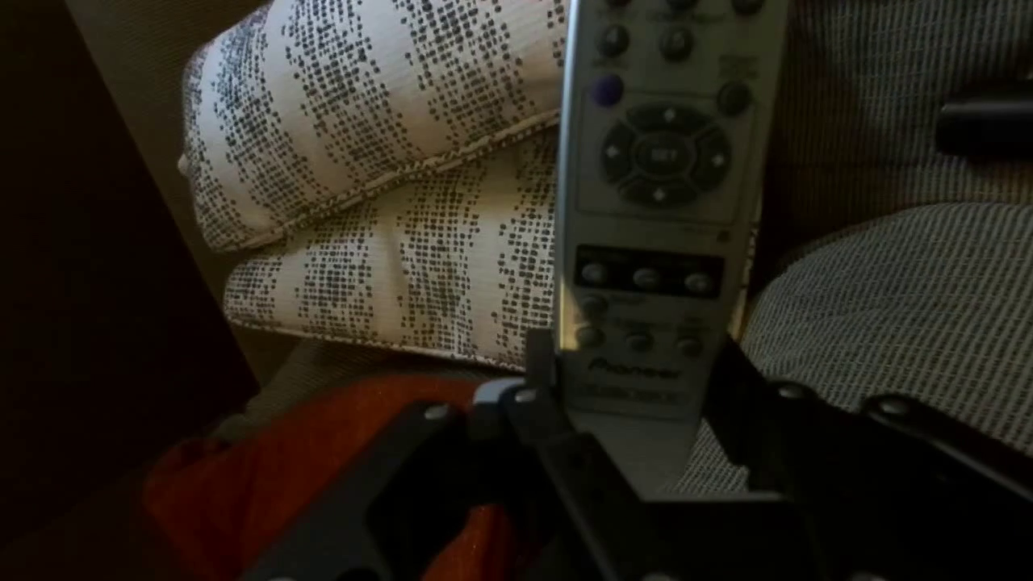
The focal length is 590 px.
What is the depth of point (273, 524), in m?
0.583
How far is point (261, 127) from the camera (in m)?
0.573
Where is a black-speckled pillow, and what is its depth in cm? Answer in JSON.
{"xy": [349, 94], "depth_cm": 52.5}
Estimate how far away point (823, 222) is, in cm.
50.0
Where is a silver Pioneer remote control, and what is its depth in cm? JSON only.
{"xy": [672, 59], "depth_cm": 11.9}
